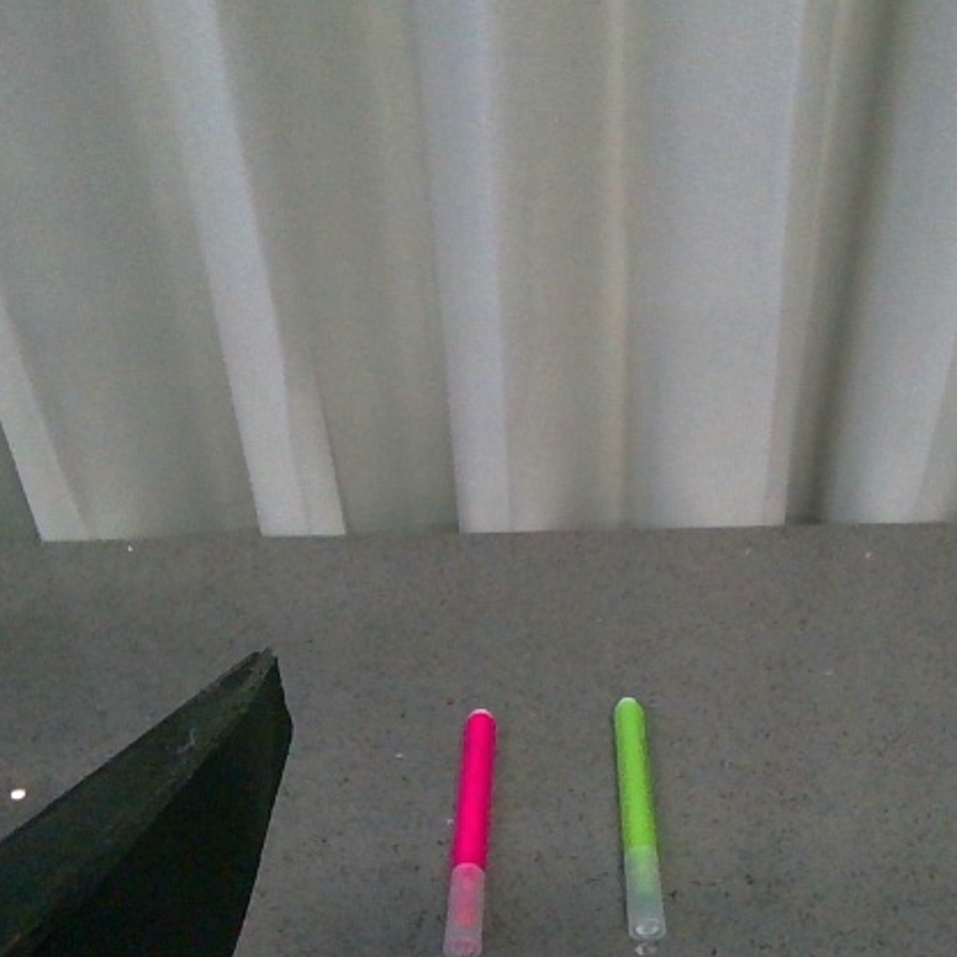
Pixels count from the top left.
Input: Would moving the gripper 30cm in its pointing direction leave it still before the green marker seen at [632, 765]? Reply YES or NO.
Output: NO
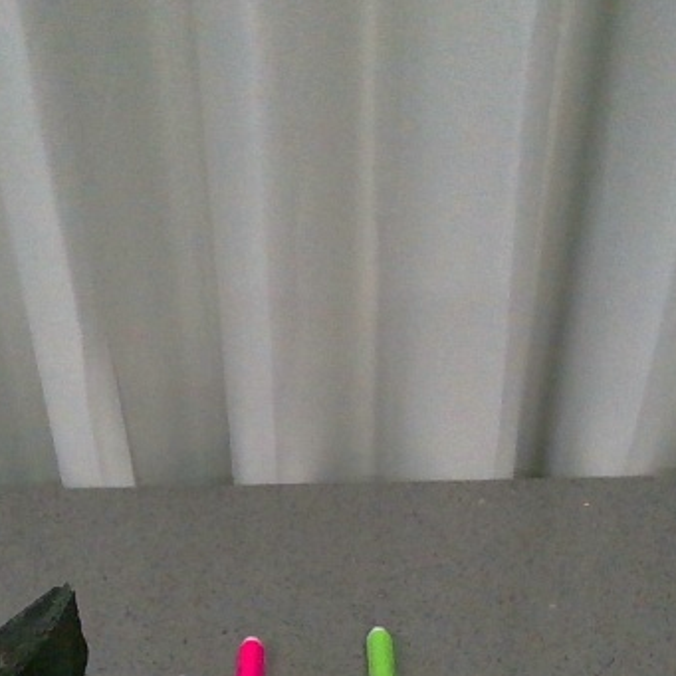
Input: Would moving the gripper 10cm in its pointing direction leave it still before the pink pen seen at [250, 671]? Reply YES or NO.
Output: YES
